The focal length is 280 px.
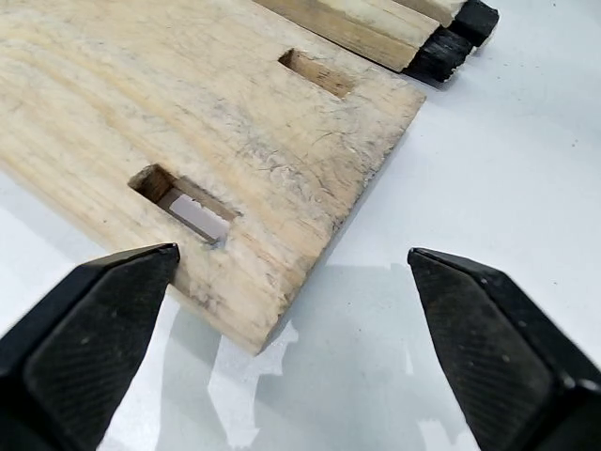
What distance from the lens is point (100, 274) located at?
7.5cm
